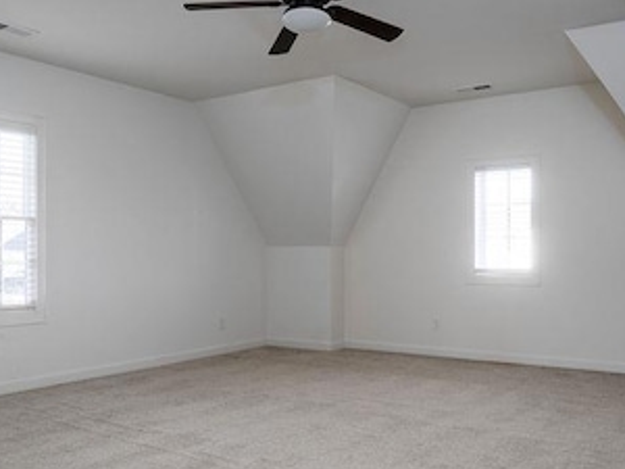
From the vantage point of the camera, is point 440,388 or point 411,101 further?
point 411,101

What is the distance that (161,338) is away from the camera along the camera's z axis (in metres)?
6.53

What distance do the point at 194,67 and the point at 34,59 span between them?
53.2 inches

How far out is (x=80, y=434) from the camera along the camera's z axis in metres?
3.98

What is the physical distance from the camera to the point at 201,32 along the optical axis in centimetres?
479

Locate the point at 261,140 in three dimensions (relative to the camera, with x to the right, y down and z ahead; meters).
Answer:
(-0.56, -1.01, 6.92)

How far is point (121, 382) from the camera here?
5.60 m

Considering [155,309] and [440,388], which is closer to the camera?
[440,388]

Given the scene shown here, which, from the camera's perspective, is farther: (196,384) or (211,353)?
(211,353)

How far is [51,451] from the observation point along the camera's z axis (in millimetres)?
3641

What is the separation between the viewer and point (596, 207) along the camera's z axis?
624cm

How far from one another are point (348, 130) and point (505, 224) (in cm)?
191

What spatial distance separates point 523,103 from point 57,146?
4.57m

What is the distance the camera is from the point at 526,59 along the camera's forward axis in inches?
218

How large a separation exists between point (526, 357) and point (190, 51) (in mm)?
4405

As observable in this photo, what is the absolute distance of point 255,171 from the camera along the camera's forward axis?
23.9 feet

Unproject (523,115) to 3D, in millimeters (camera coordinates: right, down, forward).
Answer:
(2153, -1205, 6639)

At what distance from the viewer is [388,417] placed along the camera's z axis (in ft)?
14.5

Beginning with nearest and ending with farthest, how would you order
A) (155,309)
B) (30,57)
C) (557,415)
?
(557,415), (30,57), (155,309)

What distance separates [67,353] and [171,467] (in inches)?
107

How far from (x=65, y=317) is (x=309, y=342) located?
2.97 m

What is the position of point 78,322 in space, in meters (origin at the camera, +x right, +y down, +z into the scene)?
(-2.14, 0.80, 5.73)

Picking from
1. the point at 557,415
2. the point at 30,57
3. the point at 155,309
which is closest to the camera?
the point at 557,415
